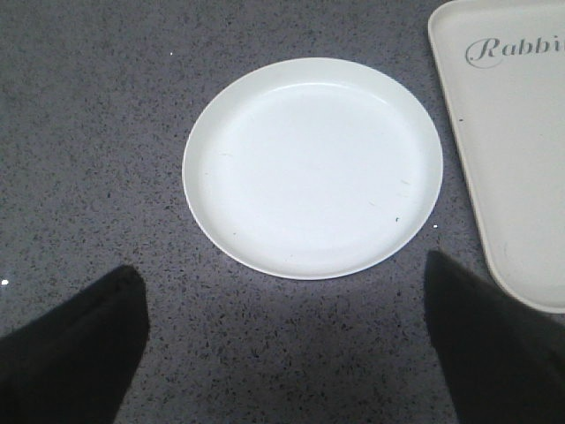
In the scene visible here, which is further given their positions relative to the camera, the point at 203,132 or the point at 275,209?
the point at 203,132

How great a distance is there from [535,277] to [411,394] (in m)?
0.107

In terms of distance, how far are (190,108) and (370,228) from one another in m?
0.185

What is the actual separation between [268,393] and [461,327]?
194 millimetres

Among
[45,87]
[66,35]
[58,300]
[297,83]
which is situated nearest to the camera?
[58,300]

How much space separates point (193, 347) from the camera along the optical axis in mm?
276

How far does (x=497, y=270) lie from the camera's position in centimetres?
27.6

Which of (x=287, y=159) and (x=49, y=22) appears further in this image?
(x=49, y=22)

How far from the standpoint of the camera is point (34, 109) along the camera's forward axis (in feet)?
1.272

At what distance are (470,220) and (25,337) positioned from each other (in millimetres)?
282

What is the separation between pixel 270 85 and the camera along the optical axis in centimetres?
36.0

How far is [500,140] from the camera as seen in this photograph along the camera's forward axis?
0.322 m

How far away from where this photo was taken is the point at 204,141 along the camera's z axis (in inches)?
13.31

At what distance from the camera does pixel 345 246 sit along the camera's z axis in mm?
293

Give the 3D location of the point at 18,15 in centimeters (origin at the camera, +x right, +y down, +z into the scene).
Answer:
(-27.7, -18.5, 45.5)

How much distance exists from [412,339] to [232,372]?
0.365 feet

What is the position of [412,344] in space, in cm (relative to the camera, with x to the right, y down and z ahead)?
(7.8, 9.2, 26.3)

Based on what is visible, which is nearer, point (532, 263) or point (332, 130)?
point (532, 263)

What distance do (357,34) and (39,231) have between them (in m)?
0.310

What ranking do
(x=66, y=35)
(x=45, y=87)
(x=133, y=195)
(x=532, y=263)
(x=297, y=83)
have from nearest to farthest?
(x=532, y=263) < (x=133, y=195) < (x=297, y=83) < (x=45, y=87) < (x=66, y=35)

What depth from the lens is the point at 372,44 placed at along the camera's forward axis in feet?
1.255

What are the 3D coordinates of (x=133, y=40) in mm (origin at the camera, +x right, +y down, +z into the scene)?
(-143, -145, 416)

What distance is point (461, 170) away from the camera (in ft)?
1.037
